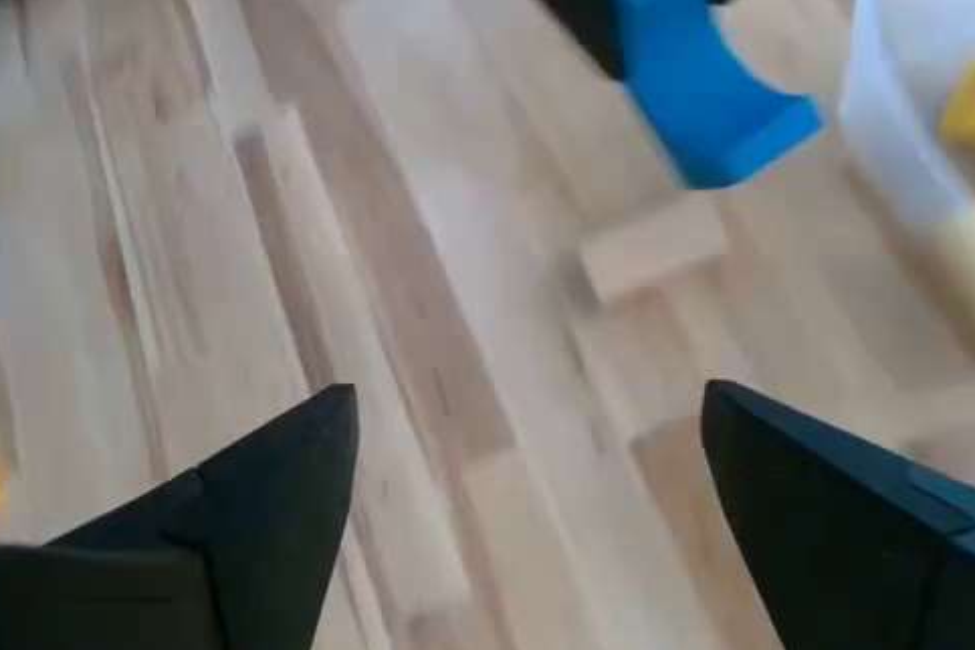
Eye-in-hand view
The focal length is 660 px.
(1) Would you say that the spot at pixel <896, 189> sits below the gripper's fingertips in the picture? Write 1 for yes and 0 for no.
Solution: 0.
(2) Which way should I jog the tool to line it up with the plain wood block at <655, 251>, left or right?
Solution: In the photo, the plain wood block at <655, 251> is found to the right of the gripper.
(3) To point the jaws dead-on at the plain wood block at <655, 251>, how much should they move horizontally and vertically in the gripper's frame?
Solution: The sideways and vertical offset from the gripper's axis to the plain wood block at <655, 251> is 6.9 centimeters right and 2.7 centimeters down.
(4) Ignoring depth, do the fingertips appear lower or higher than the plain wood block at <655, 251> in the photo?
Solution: In the photo, the fingertips appear lower than the plain wood block at <655, 251>.
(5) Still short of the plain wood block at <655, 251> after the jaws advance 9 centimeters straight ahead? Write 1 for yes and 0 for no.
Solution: 1
